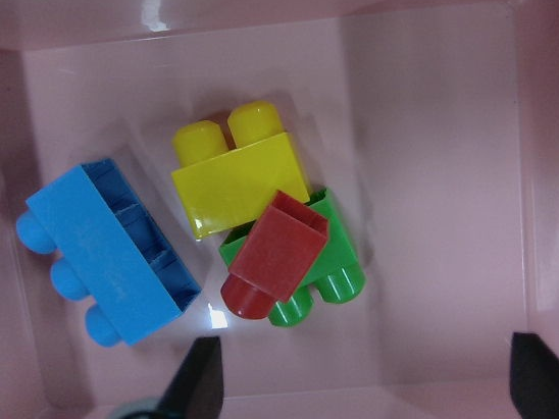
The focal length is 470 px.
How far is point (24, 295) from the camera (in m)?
0.280
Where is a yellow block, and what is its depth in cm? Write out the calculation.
Pixel: (227, 187)
Edges: (177, 188), (293, 147)
Size in pixels = √((293 - 177)² + (188 - 147)²) = 123 px
Actual size ≈ 6.2 cm
Depth = focal length · actual size / size in pixels = 470 · 6.2 / 123 = 23.7 cm
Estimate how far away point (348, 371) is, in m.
0.284
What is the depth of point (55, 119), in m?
0.265
